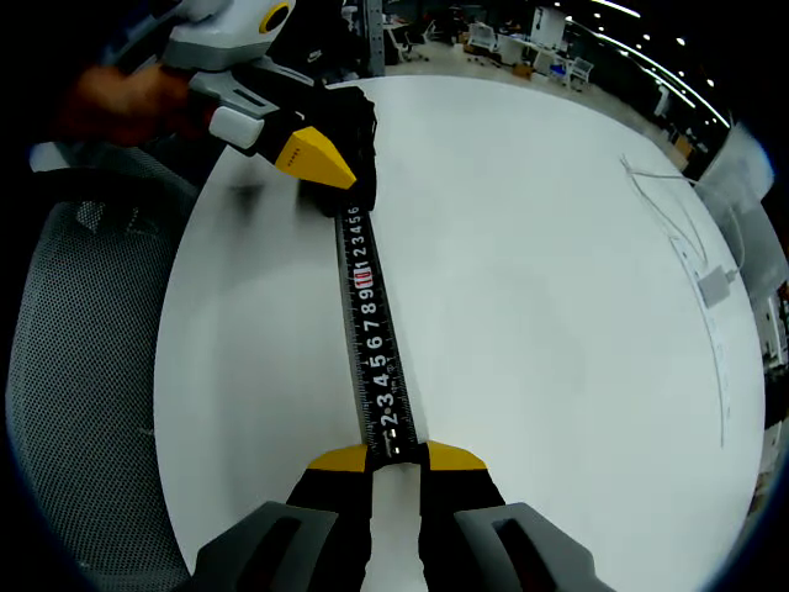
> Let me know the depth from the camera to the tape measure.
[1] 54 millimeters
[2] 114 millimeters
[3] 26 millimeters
2
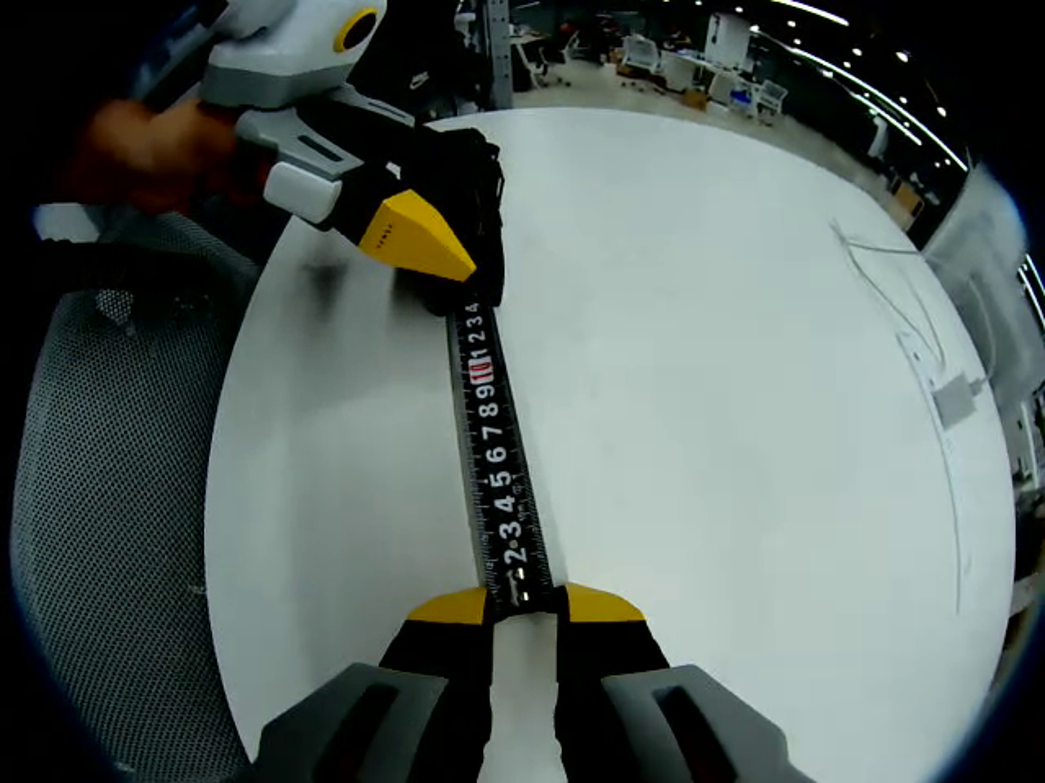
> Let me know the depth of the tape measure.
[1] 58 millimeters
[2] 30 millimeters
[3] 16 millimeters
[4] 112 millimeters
4
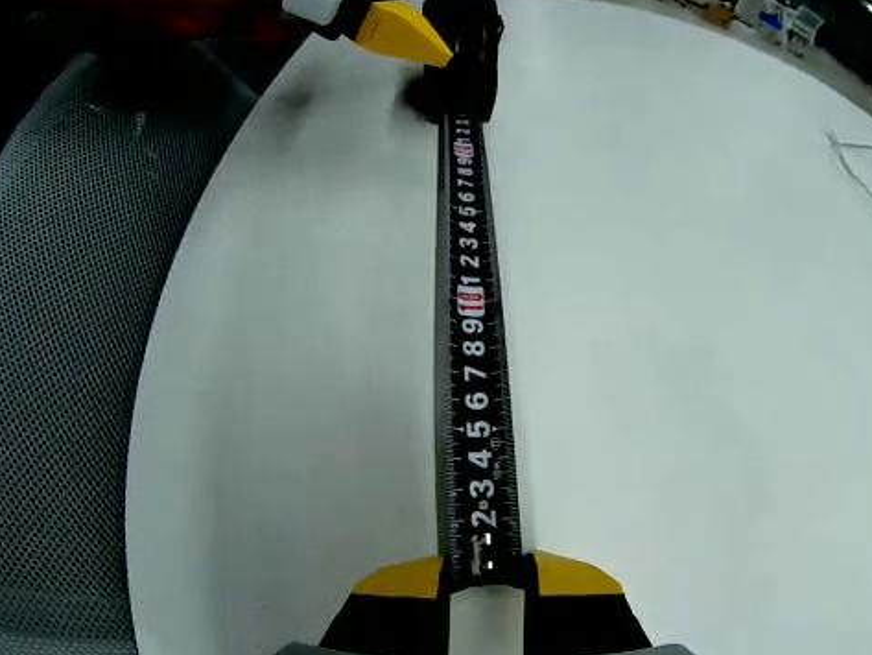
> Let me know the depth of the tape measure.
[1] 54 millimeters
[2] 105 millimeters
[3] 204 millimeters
2
